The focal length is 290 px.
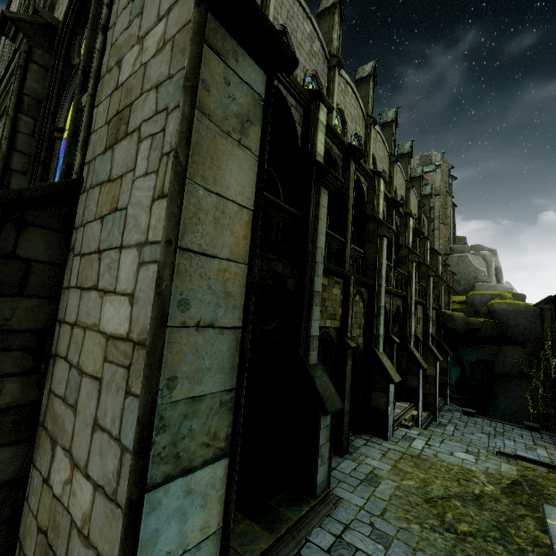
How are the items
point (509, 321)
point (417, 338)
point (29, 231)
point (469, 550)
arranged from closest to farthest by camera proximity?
1. point (29, 231)
2. point (469, 550)
3. point (417, 338)
4. point (509, 321)

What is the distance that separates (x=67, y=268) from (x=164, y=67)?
105 inches

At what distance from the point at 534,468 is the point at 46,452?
590 inches

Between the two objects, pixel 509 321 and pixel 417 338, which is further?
pixel 509 321

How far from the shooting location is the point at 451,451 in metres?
11.4

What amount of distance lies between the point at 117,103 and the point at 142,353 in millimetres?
3124

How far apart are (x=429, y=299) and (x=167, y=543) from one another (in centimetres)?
2425

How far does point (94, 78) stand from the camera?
4.05 meters

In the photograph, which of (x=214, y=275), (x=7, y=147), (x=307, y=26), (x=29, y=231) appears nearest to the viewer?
(x=214, y=275)

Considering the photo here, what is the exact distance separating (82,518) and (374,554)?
6430 millimetres

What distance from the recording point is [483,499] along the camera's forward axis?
816 cm

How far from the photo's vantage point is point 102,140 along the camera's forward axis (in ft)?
12.0

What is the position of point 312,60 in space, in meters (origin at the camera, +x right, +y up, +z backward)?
(1.89, 11.89, -15.61)

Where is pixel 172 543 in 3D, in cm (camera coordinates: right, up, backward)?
(-79, -197, -213)

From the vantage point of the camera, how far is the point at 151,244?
8.19 ft

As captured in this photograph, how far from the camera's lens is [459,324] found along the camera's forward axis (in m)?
27.0

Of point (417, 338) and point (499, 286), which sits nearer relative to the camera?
point (417, 338)

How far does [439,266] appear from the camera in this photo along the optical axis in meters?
28.0

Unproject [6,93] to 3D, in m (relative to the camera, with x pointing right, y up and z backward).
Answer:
(-7.71, 5.25, -8.21)

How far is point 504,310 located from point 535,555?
28614 mm

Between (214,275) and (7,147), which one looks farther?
(7,147)

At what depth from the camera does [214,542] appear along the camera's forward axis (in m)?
2.44

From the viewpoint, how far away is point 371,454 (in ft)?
34.9
